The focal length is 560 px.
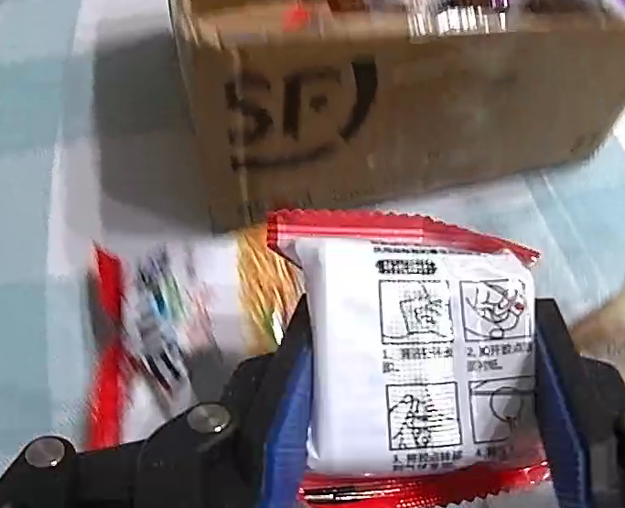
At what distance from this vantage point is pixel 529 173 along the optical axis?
27.0 cm

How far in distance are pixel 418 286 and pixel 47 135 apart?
0.798ft

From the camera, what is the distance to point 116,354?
0.189 metres

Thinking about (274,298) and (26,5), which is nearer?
(274,298)

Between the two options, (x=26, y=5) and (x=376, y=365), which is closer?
(x=376, y=365)

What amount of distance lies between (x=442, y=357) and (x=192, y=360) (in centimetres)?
9.1

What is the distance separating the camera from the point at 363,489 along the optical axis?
0.109 metres

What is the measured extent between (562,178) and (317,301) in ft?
0.697

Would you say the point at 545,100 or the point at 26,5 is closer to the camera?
the point at 545,100

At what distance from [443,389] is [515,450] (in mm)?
20

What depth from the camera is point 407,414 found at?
0.342 feet

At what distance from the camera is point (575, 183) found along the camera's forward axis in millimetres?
269

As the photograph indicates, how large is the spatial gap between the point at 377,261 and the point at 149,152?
0.195 metres

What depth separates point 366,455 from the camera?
0.341ft

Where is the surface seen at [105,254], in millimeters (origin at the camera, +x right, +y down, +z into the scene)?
(-85, 2, 220)

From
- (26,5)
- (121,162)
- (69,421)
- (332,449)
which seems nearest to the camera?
(332,449)

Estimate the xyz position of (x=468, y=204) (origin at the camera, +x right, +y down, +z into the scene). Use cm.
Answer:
(7.3, -2.3, 26.0)

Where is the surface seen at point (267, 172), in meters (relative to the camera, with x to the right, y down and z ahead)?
(-0.017, -0.030, 0.213)

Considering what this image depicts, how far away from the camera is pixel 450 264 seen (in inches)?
4.24

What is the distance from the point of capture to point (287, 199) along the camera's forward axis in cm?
23.1

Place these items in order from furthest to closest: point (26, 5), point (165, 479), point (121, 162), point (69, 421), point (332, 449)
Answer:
point (26, 5) > point (121, 162) > point (69, 421) > point (332, 449) > point (165, 479)

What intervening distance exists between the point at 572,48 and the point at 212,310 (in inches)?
6.35

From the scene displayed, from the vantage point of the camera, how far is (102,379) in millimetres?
186
